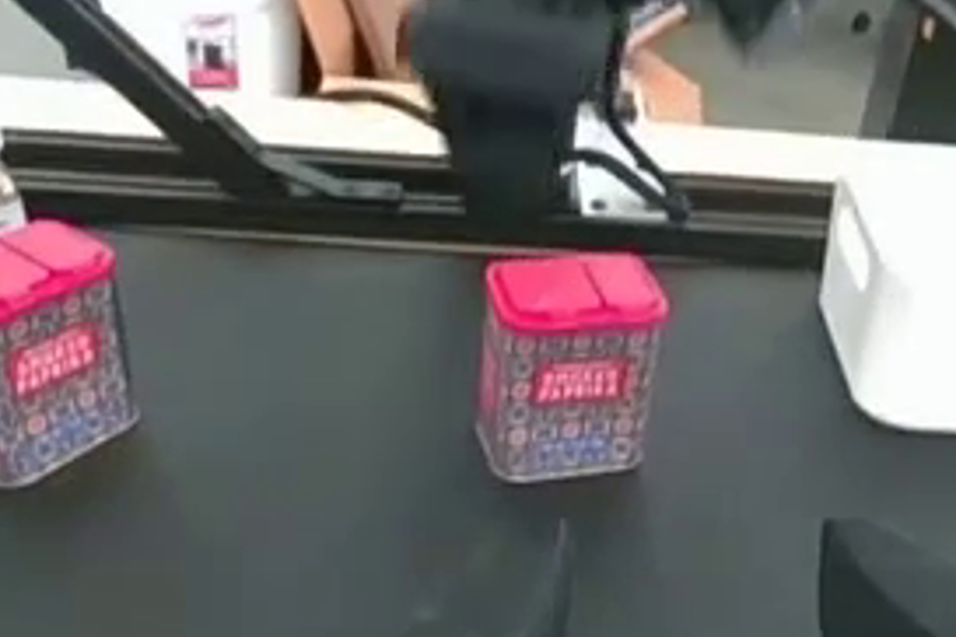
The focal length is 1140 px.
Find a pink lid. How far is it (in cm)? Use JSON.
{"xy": [572, 292], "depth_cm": 44.0}
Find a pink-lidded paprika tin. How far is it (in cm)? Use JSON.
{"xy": [12, 299], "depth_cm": 40.2}
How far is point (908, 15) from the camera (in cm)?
250.6
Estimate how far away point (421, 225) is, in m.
0.620
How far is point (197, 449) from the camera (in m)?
0.468
